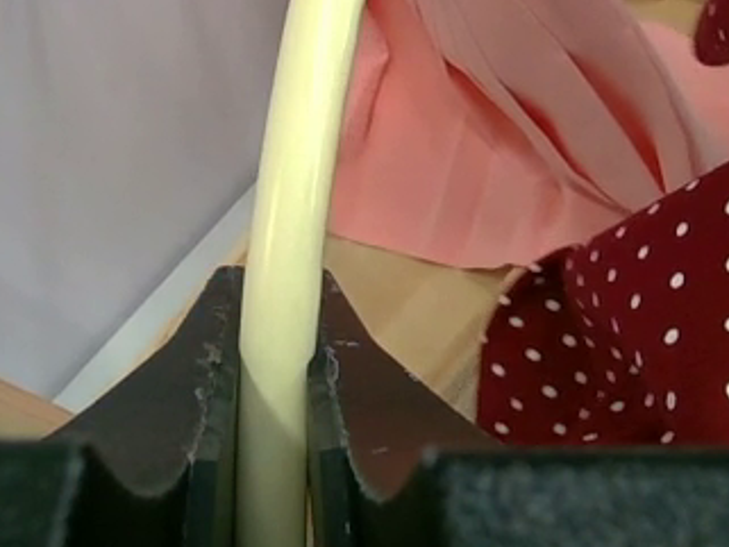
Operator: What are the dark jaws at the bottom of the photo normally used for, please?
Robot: Gripping and holding objects
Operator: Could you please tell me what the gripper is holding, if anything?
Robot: A glossy, cream-coloured curved bar
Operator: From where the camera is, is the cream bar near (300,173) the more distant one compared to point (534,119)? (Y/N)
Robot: N
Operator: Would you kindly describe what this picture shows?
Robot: A dark two-jawed gripper holds a glossy cream bar, with pink pleated fabric and dark red fabric with white dots lying on a light brown surface behind it, and a pale grey surface to the left.
